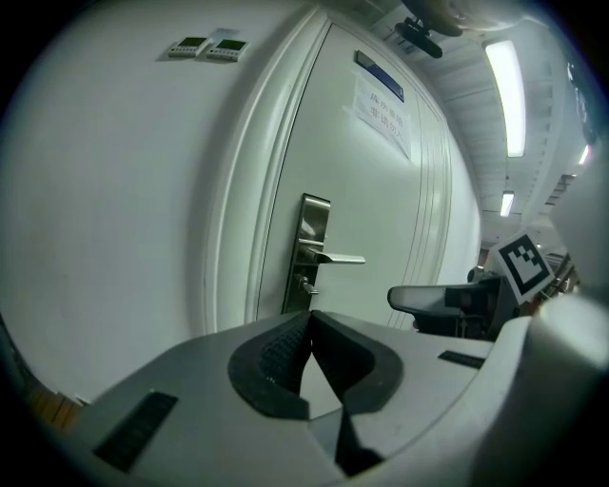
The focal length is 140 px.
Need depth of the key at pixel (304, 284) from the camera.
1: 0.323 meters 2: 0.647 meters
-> 1
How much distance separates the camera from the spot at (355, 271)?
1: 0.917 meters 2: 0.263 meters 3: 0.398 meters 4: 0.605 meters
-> 3
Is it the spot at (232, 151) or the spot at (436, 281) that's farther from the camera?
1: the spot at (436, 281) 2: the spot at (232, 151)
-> 1
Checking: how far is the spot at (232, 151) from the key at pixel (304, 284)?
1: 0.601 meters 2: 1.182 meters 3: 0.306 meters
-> 3
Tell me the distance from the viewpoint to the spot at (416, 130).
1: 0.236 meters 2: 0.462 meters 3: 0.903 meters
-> 2
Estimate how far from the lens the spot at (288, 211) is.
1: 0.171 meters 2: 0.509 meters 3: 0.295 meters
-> 3
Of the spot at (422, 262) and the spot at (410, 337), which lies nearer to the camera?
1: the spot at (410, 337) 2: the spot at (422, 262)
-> 1
